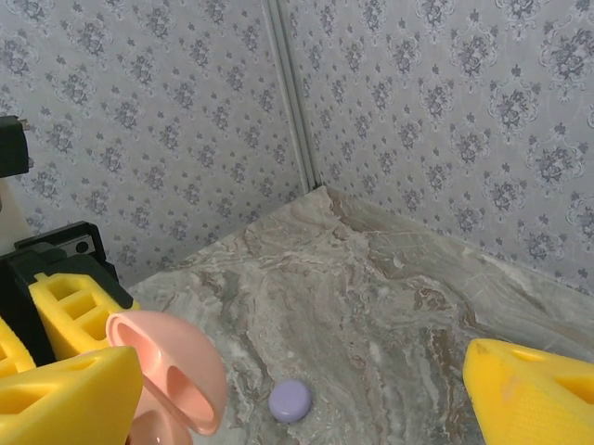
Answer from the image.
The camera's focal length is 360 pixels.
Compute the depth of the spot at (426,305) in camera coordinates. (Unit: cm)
51.7
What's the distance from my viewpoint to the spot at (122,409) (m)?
0.086
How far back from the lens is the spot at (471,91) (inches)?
19.7
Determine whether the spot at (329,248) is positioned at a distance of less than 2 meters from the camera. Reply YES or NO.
YES
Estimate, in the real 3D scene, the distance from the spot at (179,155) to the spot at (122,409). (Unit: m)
0.716
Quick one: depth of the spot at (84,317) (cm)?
13.3
